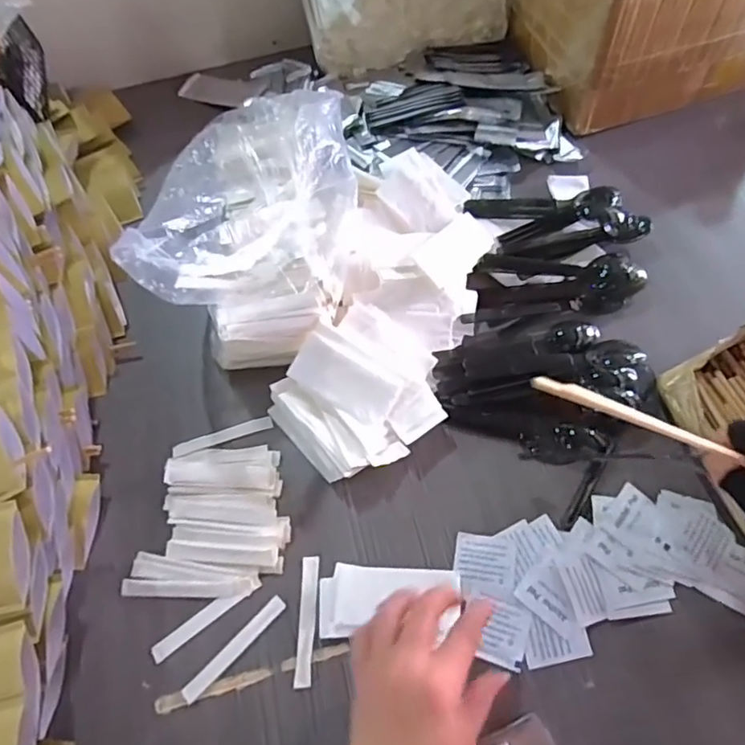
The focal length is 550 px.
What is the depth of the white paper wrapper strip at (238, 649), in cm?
43.0
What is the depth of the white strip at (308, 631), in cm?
43.7
